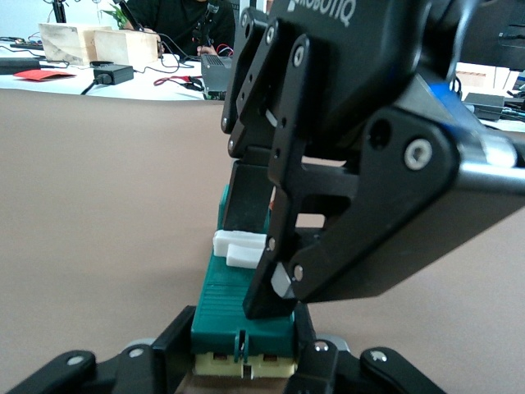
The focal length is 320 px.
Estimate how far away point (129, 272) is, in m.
0.19
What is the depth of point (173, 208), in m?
0.26
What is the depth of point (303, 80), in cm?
9.3
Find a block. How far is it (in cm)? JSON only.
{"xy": [120, 47], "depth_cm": 86.5}
